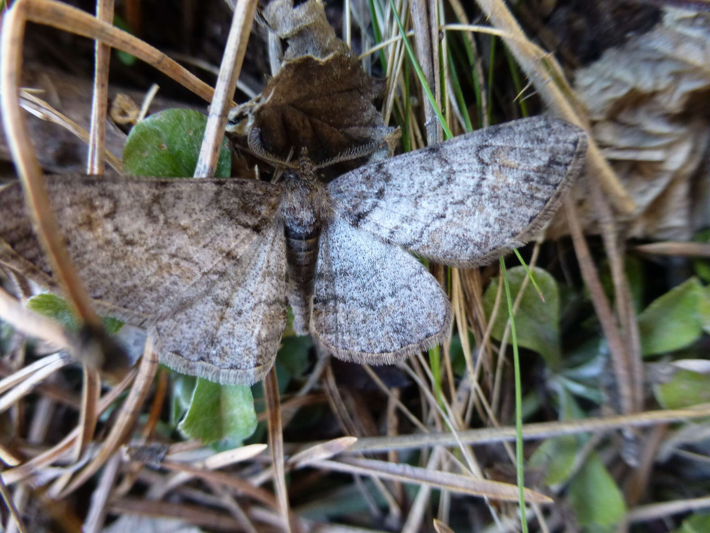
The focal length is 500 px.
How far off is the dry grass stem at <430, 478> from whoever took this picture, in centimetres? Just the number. 4.2
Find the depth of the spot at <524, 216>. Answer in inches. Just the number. 1.3
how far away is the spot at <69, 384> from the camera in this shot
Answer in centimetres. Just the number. 4.8
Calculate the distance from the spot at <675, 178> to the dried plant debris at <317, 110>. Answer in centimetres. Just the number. 2.9
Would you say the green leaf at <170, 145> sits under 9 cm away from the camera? Yes.
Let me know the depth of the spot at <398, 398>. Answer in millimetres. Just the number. 47
